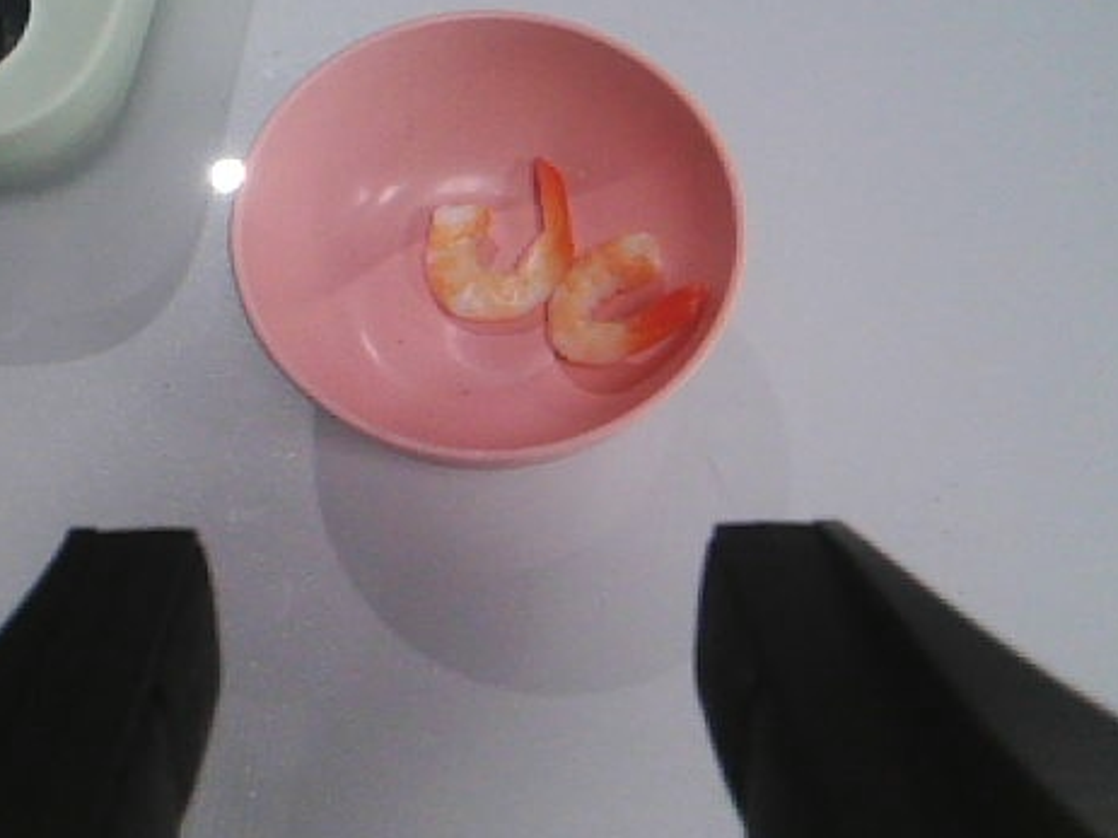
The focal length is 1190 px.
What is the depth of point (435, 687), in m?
0.319
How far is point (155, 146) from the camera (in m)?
0.396
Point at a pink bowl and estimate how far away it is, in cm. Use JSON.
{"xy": [433, 114], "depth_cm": 35.4}
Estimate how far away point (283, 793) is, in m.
0.309
